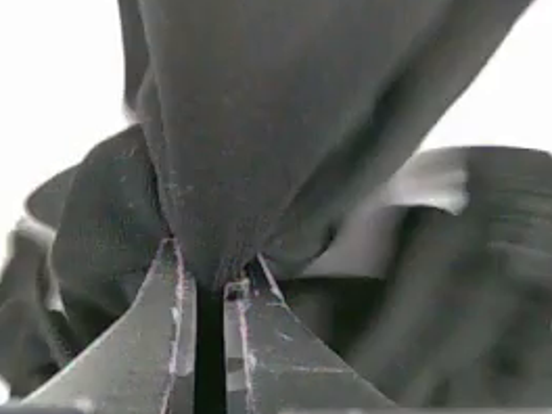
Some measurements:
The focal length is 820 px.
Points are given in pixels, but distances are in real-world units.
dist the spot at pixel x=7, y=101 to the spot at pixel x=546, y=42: 0.21 metres
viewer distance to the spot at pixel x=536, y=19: 0.31 metres
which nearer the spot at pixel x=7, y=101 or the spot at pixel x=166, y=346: The spot at pixel x=166, y=346
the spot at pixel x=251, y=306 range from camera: 0.12 metres
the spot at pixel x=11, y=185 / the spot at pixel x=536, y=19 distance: 0.21 metres
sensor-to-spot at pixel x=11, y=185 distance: 0.31 metres
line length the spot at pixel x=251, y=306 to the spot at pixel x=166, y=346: 0.02 metres
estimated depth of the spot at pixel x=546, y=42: 0.31 metres
